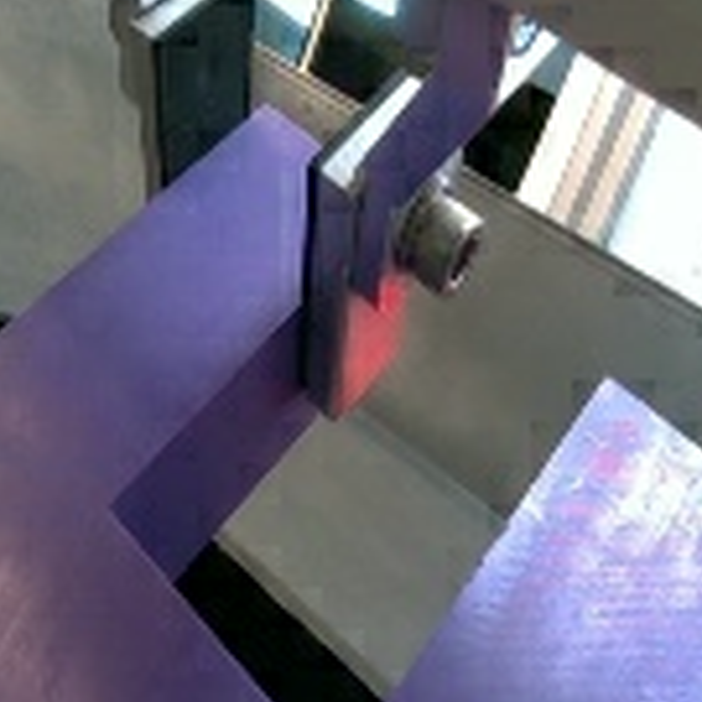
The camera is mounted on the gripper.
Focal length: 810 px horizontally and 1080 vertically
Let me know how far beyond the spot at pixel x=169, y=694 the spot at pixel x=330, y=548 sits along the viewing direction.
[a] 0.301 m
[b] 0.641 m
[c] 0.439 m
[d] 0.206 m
[d] 0.206 m
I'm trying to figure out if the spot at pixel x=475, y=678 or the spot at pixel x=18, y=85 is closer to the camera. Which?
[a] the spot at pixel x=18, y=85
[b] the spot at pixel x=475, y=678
[b] the spot at pixel x=475, y=678
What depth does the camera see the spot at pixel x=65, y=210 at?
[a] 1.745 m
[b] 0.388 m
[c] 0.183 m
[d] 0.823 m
[b] 0.388 m
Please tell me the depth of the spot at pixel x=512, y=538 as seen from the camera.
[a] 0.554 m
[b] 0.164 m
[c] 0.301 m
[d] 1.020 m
[b] 0.164 m
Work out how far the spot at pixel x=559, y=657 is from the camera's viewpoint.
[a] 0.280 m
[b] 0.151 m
[b] 0.151 m
